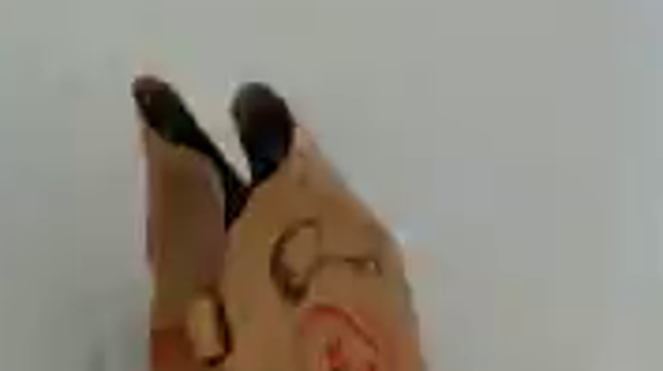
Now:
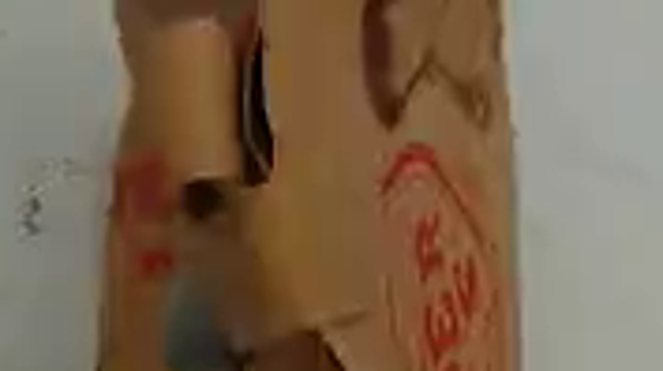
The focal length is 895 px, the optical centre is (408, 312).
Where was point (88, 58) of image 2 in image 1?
[133, 261]
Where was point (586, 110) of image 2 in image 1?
[466, 245]
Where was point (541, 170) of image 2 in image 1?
[441, 290]
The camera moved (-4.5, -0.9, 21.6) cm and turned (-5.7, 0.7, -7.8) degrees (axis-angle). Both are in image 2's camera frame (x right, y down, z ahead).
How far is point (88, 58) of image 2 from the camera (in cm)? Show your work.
Same point in image 1: (133, 261)
Lens distortion: small
With the camera's turn undone = (133, 261) rotated by (5.7, -0.7, 7.8) degrees = (133, 132)
Shift in y = 132 - 58 = 74 px
Pixels from centre = 132 - 312 = -180 px
Depth = (focal length * move down - pixels from centre * move ahead) / shift = (895 * (-0.9) - (-180) * 21.6) / 74 = (-805.5 - (-3888)) / 74 = 3082.5 / 74 = 41.7 cm
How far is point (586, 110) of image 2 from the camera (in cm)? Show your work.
Same point in image 1: (466, 245)
Lens distortion: small
With the camera's turn undone = (466, 245) rotated by (5.7, -0.7, 7.8) degrees = (470, 163)
Shift in x = 470 - 586 = -116 px
Pixels from centre = 470 - 408 = 62 px
Depth = (focal length * move right - pixels from centre * move ahead) / shift = (895 * (-4.5) - 62 * 21.6) / (-116) = (-4027.5 - 1339.2) / (-116) = -5366.7 / (-116) = 46.3 cm
